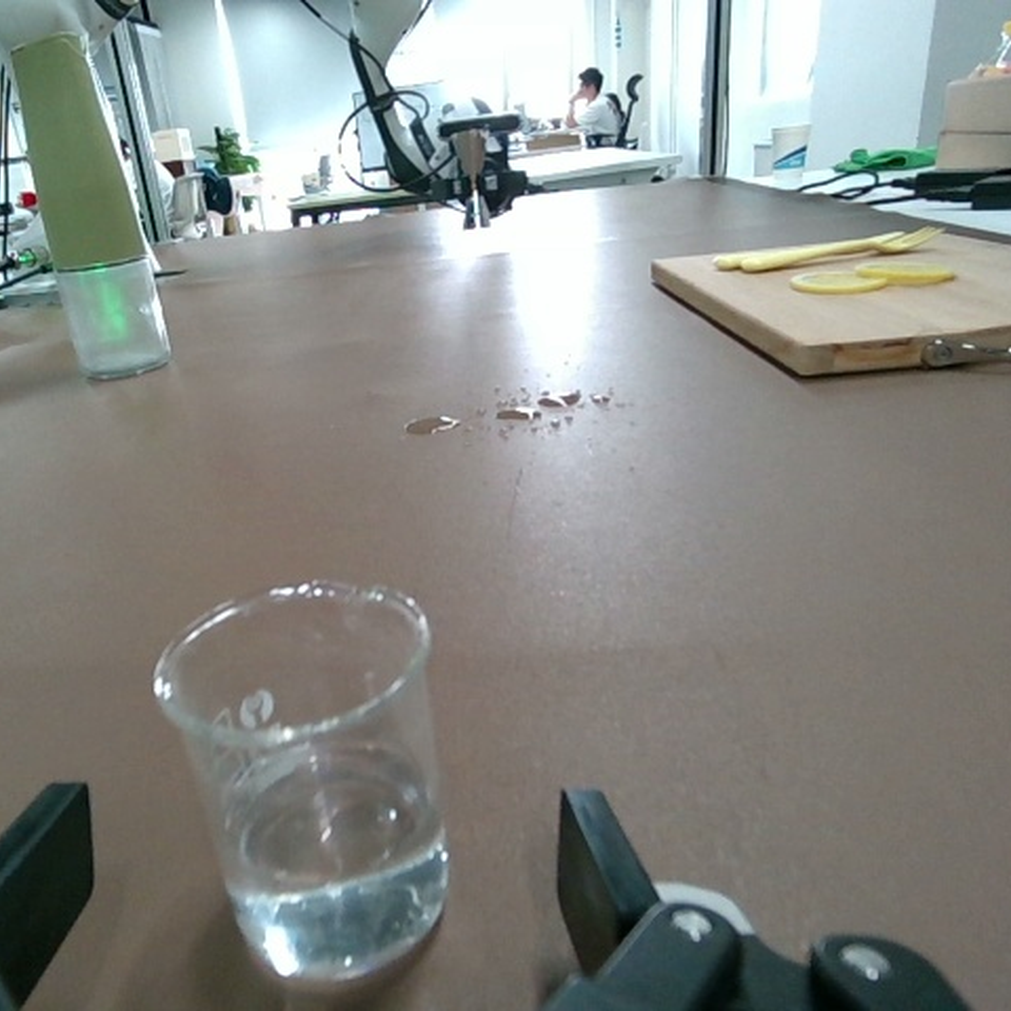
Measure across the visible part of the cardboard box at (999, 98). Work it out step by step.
Real size: about 6.9 cm
Endpoints: (999, 76), (999, 131)
Apparent size = 131 - 76 = 55 px
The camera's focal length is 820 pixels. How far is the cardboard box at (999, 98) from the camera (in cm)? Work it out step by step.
Depth = focal length * real size / apparent size = 820 * 6.9 / 55 = 102.9 cm
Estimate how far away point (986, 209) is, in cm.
92.3
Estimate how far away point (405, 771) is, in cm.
17.0
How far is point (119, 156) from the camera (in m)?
0.601
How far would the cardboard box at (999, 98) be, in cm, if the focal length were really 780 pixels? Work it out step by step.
Depth = focal length * real size / apparent size = 780 * 6.9 / 55 = 97.9 cm
